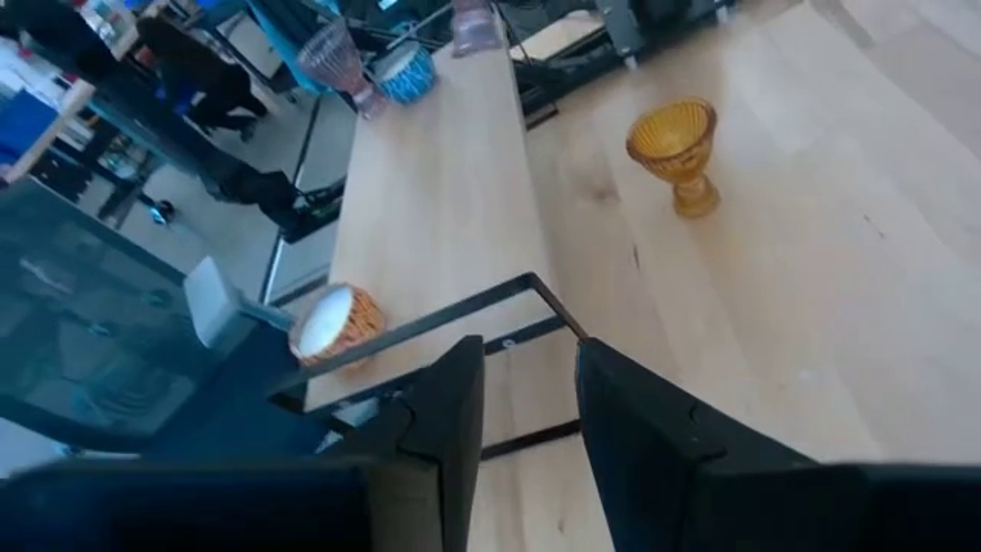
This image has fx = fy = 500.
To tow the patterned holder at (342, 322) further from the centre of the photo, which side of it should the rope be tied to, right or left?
Left.
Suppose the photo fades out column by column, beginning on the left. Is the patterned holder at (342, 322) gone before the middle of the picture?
Yes.
